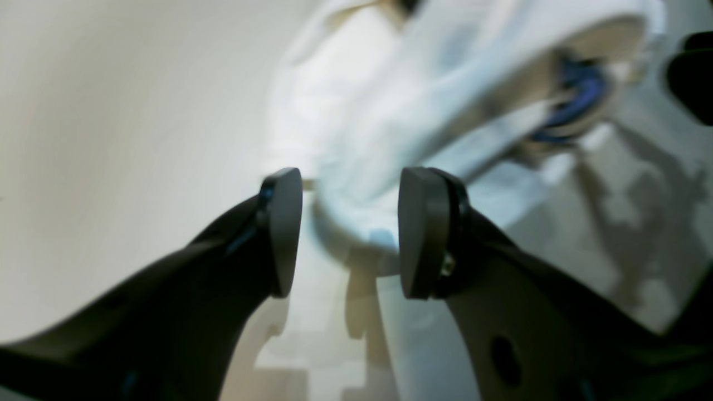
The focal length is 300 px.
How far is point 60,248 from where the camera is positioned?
14.6cm

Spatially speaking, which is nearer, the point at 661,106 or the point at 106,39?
the point at 106,39

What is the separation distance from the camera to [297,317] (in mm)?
164

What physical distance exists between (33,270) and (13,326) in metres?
0.026

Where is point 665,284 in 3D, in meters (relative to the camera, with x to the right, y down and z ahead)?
(0.214, 0.057, 0.210)

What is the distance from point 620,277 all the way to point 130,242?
30.1 centimetres

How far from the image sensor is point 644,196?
0.221m

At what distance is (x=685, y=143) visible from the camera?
0.796 ft

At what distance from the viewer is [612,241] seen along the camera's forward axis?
0.682 ft

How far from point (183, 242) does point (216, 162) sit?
1.86 inches

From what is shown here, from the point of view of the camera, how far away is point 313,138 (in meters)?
0.183

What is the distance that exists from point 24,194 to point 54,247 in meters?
0.032

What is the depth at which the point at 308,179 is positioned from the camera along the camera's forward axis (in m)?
0.180

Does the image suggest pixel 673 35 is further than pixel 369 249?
Yes

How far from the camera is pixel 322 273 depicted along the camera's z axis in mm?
172

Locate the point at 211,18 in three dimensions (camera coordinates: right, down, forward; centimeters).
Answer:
(-9.4, -11.6, 18.8)

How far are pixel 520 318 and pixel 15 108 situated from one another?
0.246 m

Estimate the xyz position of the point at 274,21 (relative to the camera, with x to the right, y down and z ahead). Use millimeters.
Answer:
(-58, -119, 197)

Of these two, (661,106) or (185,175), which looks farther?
(661,106)

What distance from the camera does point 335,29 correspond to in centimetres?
20.1

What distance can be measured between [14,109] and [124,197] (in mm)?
75
